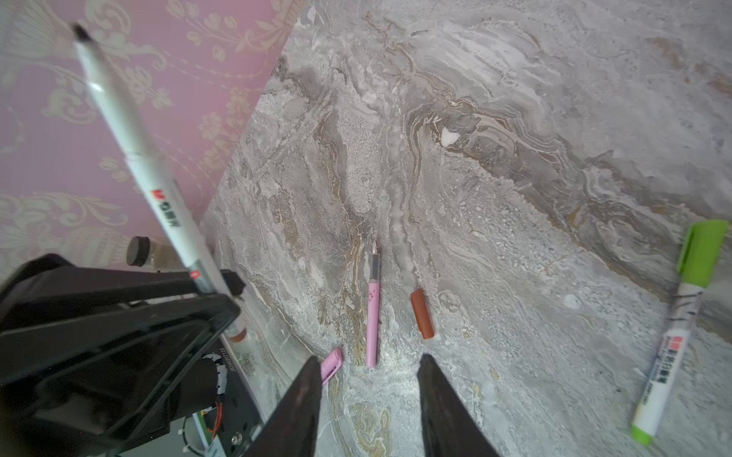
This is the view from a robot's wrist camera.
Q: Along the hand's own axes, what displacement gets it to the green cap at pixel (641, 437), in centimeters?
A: right by 17.5 cm, then down by 9.9 cm, then forward by 2.8 cm
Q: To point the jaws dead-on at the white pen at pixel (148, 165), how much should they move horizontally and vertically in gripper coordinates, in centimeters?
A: left by 7.3 cm, then up by 6.6 cm
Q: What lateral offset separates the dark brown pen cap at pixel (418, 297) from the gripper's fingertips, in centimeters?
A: right by 5.0 cm
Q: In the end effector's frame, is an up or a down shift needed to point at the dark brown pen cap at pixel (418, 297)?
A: down
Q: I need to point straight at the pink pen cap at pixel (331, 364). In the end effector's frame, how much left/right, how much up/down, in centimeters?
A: left by 4.0 cm, then down by 17.2 cm
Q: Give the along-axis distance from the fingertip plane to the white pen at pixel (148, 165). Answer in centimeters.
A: 2.1 cm
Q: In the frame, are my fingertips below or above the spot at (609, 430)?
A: above
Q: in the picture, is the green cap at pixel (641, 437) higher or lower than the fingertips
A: lower
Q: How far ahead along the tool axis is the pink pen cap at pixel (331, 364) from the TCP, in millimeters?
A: 129 mm
